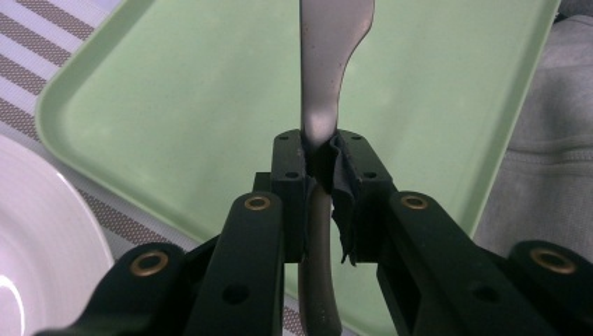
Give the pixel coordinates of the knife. 325,77
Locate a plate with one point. 34,245
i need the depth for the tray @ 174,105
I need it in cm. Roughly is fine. 19cm.
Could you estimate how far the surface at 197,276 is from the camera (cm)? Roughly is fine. 7cm.
